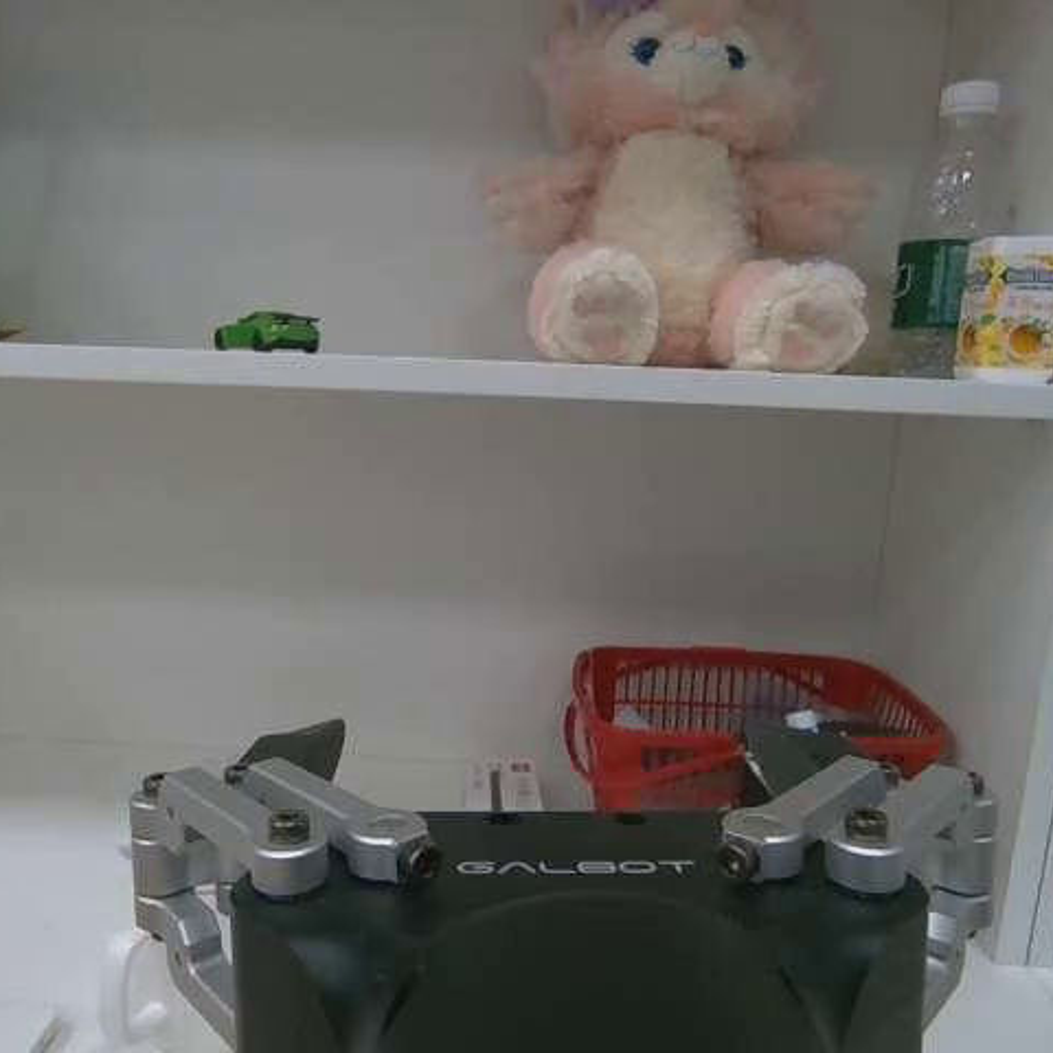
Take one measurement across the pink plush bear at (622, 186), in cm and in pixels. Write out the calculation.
Real size ≈ 24.2 cm
Opposite edges: (490, 186), (867, 186)
Size in the image = 867 - 490 = 377 px
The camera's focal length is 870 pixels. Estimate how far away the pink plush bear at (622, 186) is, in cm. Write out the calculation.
Distance = focal length * real size / size in the image = 870 * 24.2 / 377 = 55.8 cm
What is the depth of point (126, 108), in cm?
66.6
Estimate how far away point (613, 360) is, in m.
0.48
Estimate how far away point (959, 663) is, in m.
0.58
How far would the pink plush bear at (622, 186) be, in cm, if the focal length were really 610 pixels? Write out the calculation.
Distance = focal length * real size / size in the image = 610 * 24.2 / 377 = 39.2 cm
